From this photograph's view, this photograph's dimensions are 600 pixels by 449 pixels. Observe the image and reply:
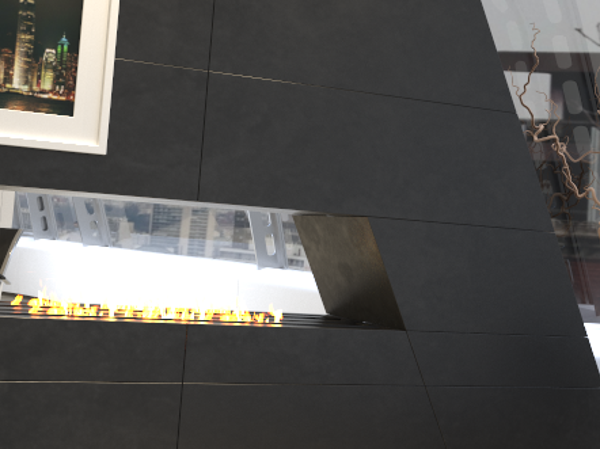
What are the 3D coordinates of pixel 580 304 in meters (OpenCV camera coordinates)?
(1.35, 0.39, 5.70)

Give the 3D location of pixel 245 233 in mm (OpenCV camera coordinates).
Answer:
(-198, 34, 4496)

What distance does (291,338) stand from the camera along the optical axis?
4166 mm

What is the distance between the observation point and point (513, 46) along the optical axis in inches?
218

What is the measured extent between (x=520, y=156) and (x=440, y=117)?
371 millimetres

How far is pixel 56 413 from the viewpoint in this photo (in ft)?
12.8

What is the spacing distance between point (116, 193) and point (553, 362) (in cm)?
178

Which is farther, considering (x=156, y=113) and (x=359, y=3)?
(x=359, y=3)

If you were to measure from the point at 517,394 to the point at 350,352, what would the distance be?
0.71 meters

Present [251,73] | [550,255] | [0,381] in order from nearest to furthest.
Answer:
[0,381], [251,73], [550,255]

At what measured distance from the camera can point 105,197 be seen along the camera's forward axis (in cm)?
431

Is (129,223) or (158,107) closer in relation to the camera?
(158,107)

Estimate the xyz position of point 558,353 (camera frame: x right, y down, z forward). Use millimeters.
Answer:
(992, 498, 4566)

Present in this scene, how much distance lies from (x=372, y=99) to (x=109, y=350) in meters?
1.24

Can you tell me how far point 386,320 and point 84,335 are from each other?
1131 millimetres

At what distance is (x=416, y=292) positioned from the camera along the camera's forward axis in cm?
434

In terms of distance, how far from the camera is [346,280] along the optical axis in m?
4.65

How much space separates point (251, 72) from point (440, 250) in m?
0.95

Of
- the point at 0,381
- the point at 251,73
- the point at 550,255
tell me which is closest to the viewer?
the point at 0,381

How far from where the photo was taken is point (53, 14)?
3.86 meters

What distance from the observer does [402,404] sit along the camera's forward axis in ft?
14.2

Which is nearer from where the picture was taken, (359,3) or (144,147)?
(144,147)

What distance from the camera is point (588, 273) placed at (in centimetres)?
572
